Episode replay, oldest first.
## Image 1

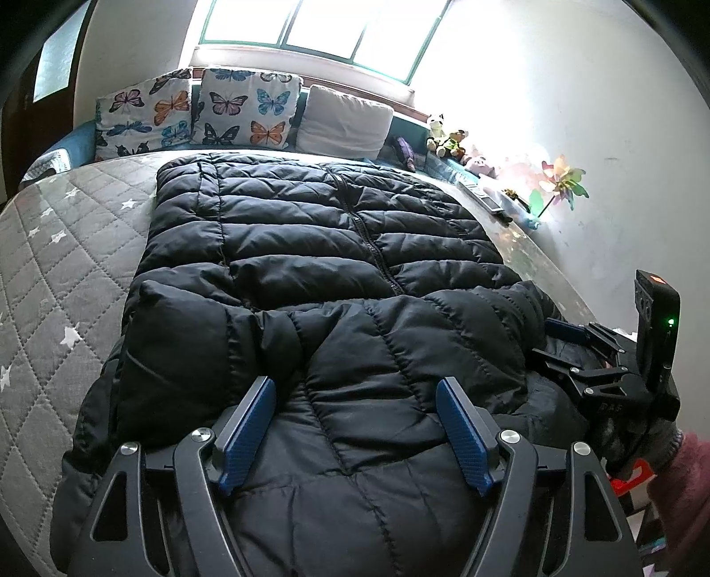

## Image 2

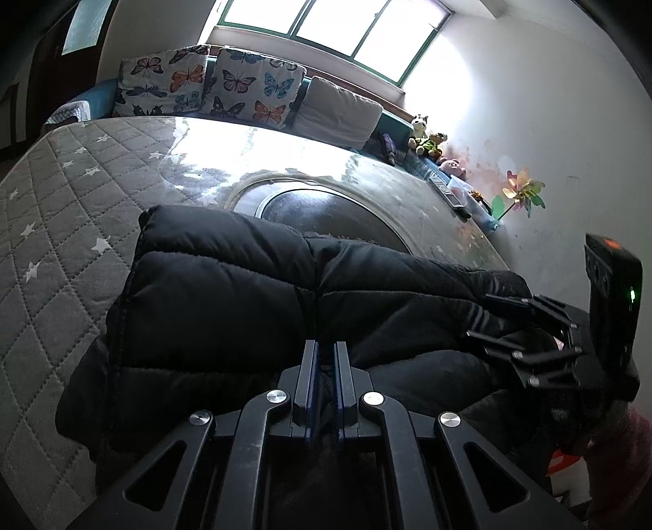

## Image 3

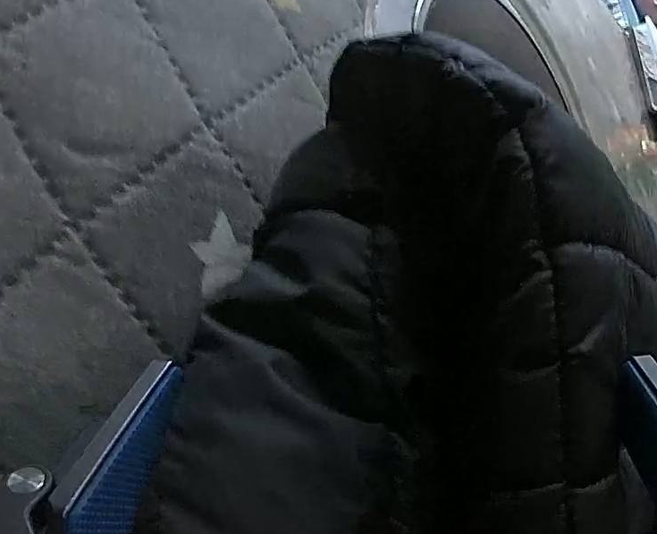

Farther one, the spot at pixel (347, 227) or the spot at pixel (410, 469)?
spot at pixel (347, 227)
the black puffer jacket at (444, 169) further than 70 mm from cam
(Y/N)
Y
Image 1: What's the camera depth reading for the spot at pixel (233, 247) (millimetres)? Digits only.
178
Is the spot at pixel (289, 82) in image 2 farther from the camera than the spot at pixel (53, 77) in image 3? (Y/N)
Y
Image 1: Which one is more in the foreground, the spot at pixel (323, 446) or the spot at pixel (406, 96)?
spot at pixel (323, 446)
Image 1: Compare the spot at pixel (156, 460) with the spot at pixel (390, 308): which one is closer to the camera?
spot at pixel (156, 460)
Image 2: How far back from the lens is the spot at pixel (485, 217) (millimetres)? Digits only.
1454
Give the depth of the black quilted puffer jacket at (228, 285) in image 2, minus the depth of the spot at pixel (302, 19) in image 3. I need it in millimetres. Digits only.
-88
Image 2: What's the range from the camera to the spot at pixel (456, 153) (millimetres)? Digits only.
1889
